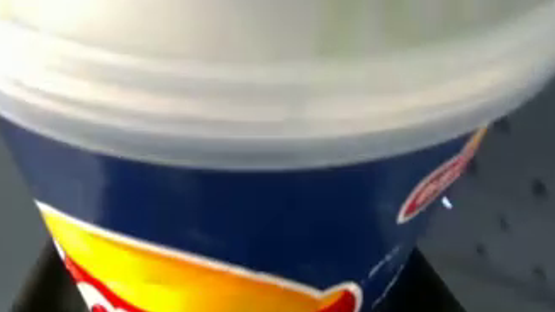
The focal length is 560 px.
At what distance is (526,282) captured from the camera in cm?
27.1

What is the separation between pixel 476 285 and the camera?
0.28 m

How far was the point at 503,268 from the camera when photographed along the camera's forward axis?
0.892 feet

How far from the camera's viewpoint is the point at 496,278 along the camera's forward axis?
0.28 m

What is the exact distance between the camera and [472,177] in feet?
0.81

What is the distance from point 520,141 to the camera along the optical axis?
0.23 m

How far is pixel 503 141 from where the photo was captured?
0.764ft
